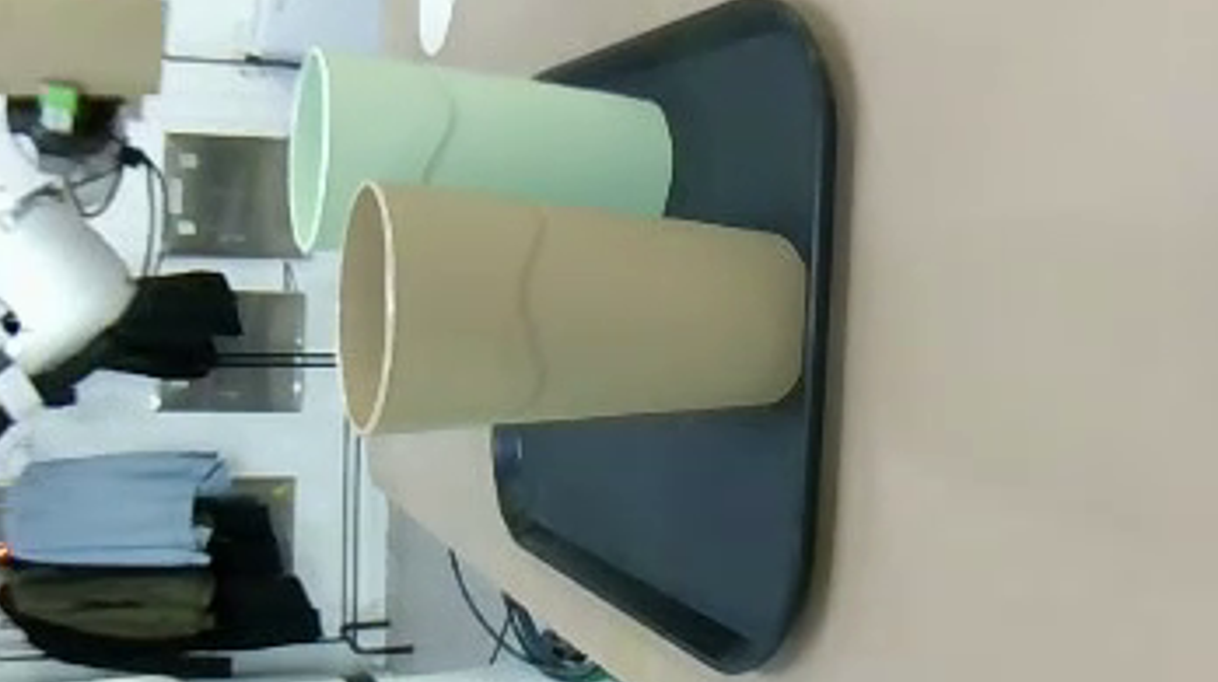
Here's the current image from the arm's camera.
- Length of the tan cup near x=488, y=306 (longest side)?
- It's 16.8 centimeters long.
